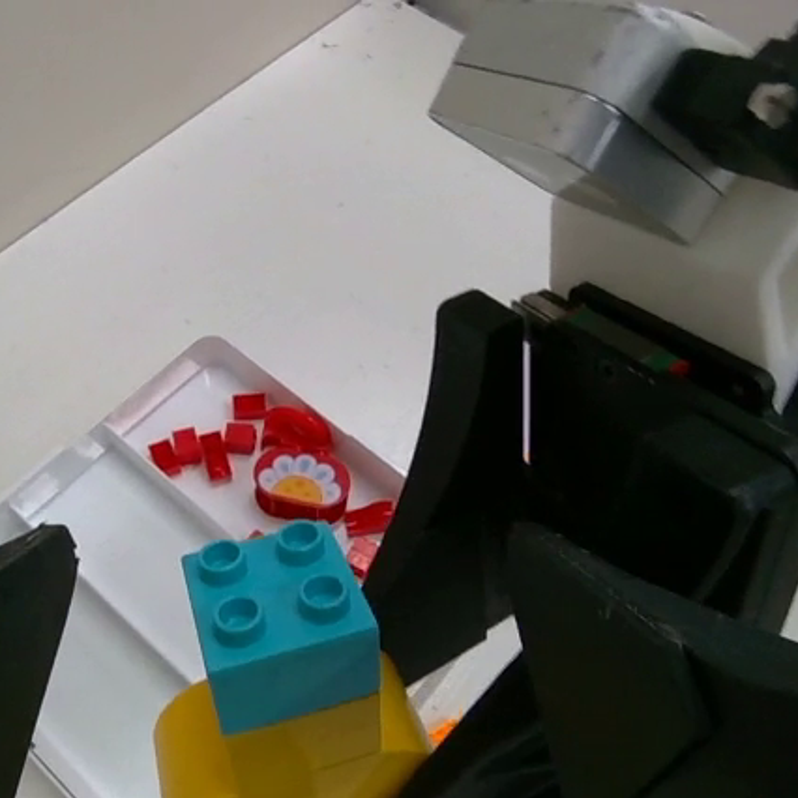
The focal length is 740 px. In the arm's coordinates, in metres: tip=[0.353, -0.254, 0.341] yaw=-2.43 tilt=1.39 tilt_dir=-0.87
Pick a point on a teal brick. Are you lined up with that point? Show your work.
Teal brick: at (285, 622)
Spot straight below the gripper: (285, 539)
Gap right in the image ≈ 0.000 m
Gap up in the image ≈ -0.020 m
Image right, in the arm's axes = (cos(yaw), sin(yaw)) = (cos(-2.43), sin(-2.43)) = (-0.757, -0.653)
Image up, in the arm's axes = (-sin(yaw), cos(yaw)) = (0.653, -0.757)
Move = gap right · image right + gap up · image up = 0.000 · (-0.757, -0.653) + (-0.020) · (0.653, -0.757) = (-0.013, 0.015) m
Target = tip + move = (0.353, -0.254) + (-0.013, 0.015) = (0.340, -0.239) m
Distance to move = √((-0.013)² + 0.015²) = 0.01985 m
Lined up (within 0.02 m)? 0.01985 < 0.02, so yes
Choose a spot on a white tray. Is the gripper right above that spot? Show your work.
White tray: at (128, 650)
Spot straight below the gripper: (285, 539)
Gap right in the image ≈ -0.101 m
Gap up in the image ≈ 0.056 m, after correcting for the viewing angle (in raw pixels, the point is below the landing spot)
Image right, in the arm's axes = (cos(yaw), sin(yaw)) = (cos(-2.43), sin(-2.43)) = (-0.757, -0.653)
Image up, in the arm's axes = (-sin(yaw), cos(yaw)) = (0.653, -0.757)
Move = gap right · image right + gap up · image up = -0.101 · (-0.757, -0.653) + 0.056 · (0.653, -0.757) = (0.113, 0.024) m
Target = tip + move = (0.353, -0.254) + (0.113, 0.024) = (0.466, -0.230) m
Distance to move = √(0.113² + 0.024²) = 0.116 m
Lined up (within 0.02 m)? 0.116 ≥ 0.02, so no
